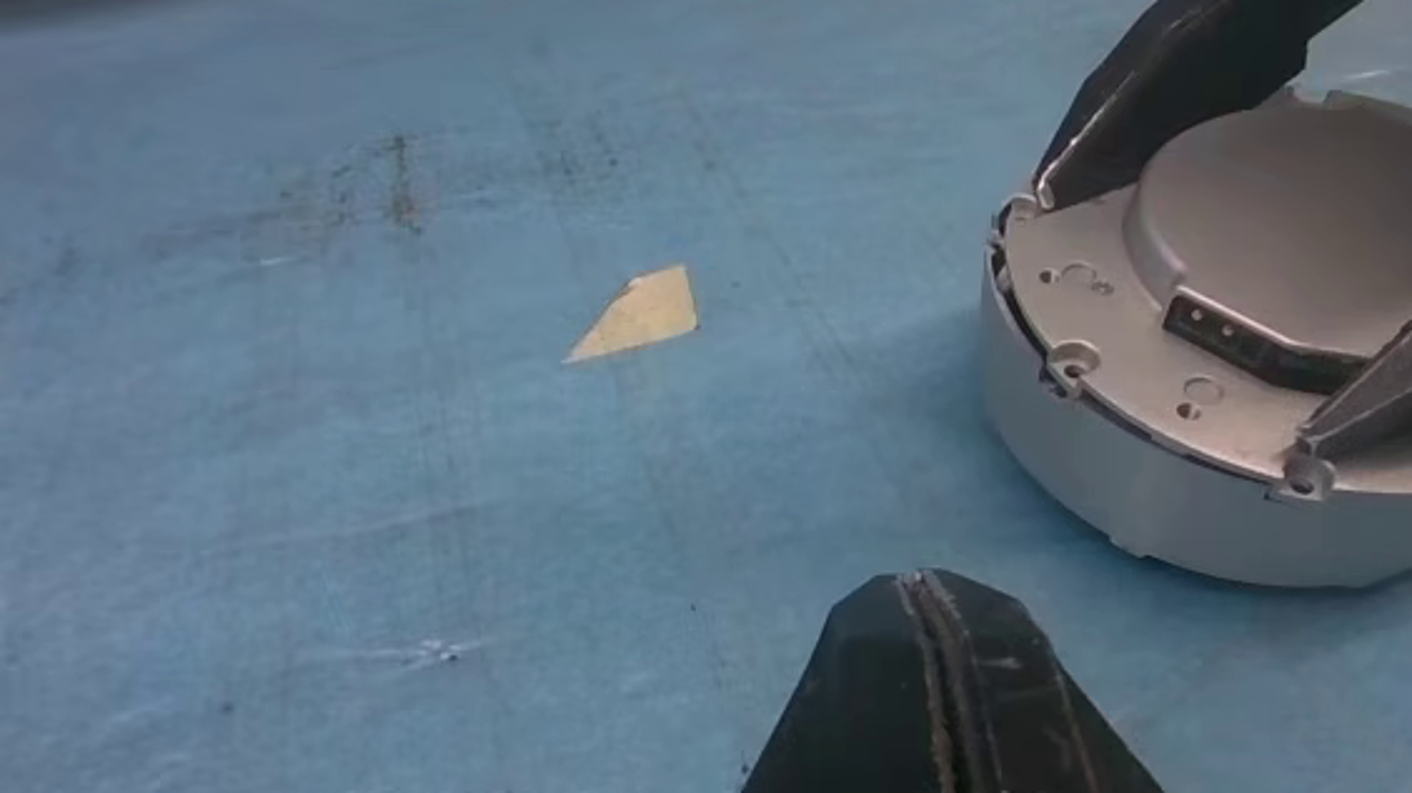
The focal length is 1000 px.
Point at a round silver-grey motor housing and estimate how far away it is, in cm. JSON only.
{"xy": [1177, 316], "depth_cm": 14.7}
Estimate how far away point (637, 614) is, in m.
0.166
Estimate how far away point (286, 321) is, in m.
0.231
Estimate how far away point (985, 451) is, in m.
0.184
